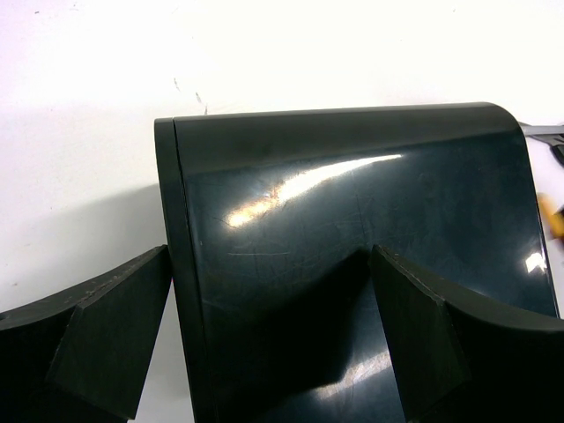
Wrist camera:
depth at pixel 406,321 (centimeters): 11
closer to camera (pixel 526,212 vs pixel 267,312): pixel 267,312
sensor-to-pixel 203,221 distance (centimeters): 13
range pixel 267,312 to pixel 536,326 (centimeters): 9
